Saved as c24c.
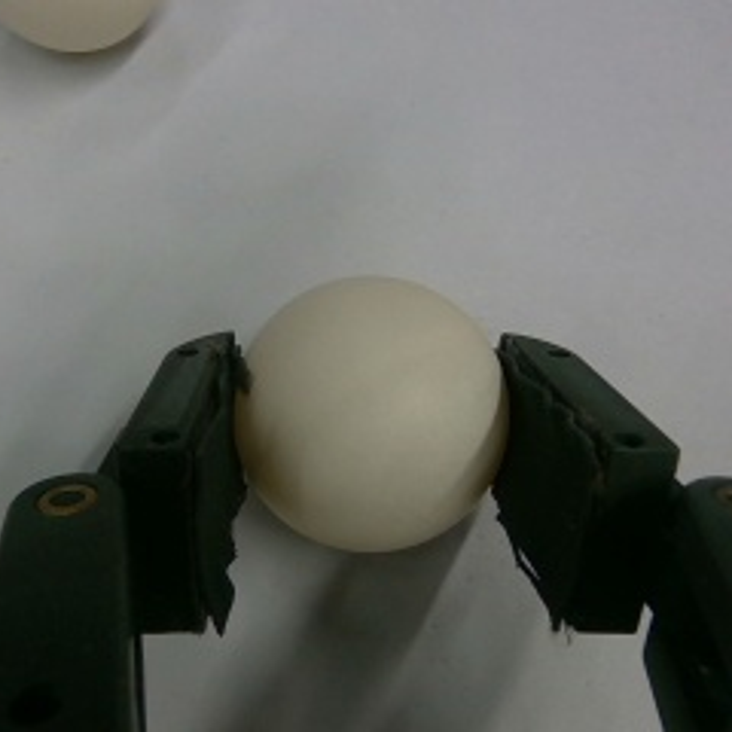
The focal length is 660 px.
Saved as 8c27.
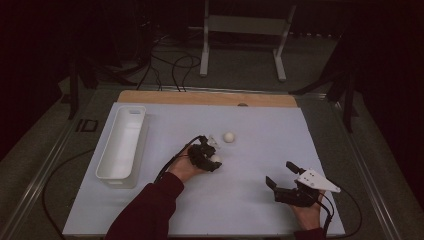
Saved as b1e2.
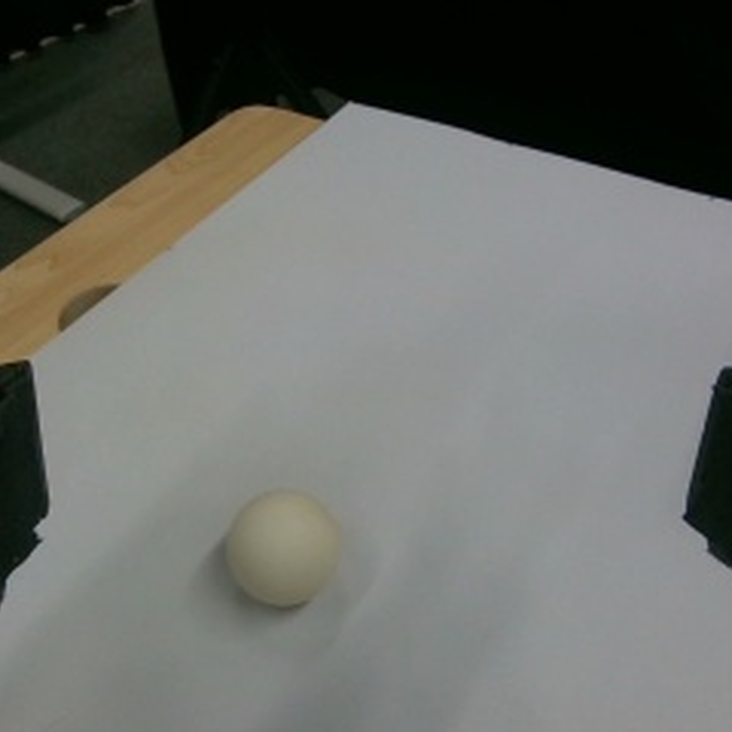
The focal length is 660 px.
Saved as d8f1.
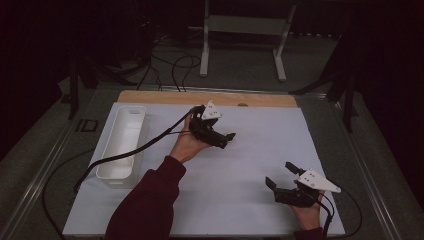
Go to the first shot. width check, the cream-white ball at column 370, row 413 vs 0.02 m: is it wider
yes
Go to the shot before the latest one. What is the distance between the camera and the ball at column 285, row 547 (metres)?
about 0.218 m
